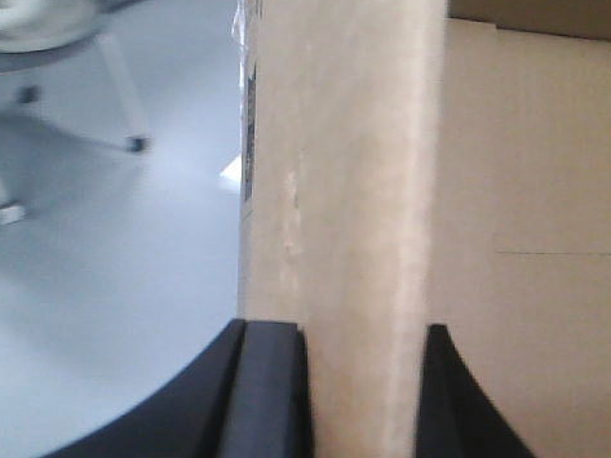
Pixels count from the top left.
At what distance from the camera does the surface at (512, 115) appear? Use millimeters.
approximately 356 millimeters
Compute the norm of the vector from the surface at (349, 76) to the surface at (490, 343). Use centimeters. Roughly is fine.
approximately 27 centimeters
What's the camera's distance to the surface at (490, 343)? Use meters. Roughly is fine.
approximately 0.34 meters
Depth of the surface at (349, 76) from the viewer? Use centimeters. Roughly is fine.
approximately 10 centimeters
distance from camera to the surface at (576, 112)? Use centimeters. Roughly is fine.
approximately 37 centimeters
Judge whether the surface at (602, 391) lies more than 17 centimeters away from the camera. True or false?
true
